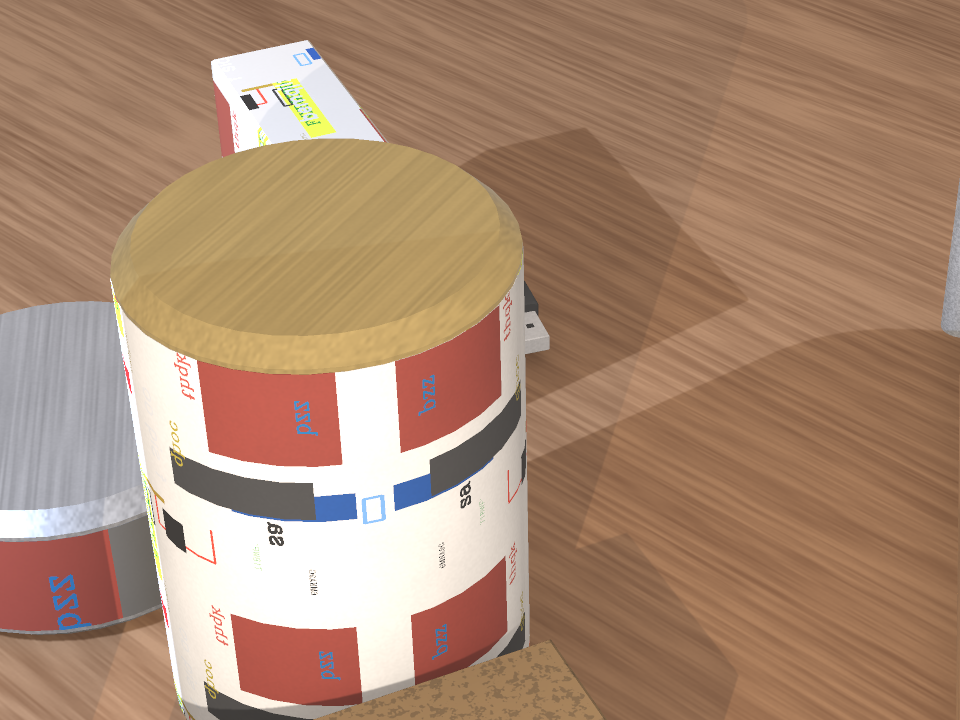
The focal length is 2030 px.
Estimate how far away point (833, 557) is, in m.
0.45
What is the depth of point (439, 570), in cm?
37.0
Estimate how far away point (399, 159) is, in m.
0.38
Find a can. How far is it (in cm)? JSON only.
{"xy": [328, 423], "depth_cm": 34.2}
